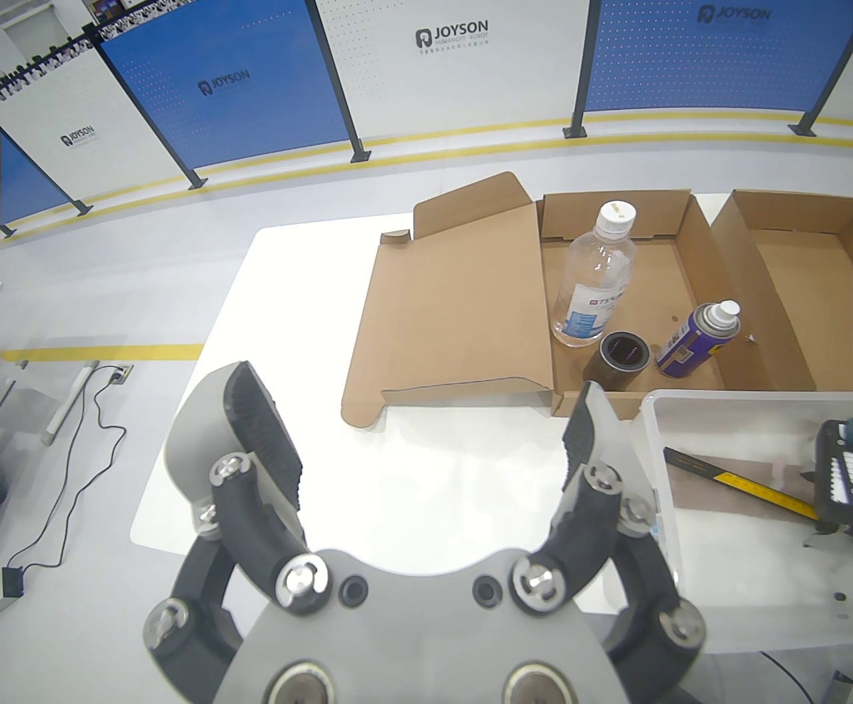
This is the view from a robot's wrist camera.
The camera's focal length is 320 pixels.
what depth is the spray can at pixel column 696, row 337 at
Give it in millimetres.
Depth: 313 mm.
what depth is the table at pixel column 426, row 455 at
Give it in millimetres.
Depth: 388 mm.
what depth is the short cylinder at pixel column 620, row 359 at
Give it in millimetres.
Depth: 345 mm.
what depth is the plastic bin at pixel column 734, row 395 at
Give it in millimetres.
Depth: 270 mm.
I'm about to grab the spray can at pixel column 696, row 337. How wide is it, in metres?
0.045 m, roughly.
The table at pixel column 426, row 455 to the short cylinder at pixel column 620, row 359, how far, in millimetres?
244 mm
